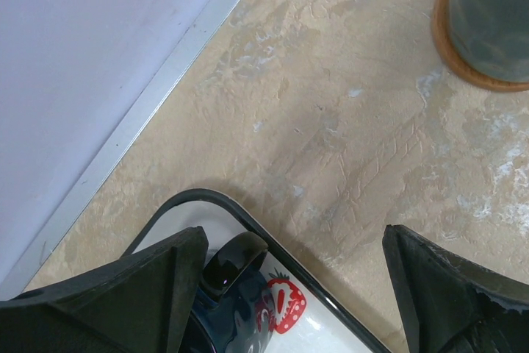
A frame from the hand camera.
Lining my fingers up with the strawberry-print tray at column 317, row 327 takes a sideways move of 1 cm right.
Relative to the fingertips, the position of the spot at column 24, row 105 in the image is higher.
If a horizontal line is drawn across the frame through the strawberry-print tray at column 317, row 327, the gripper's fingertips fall above it.
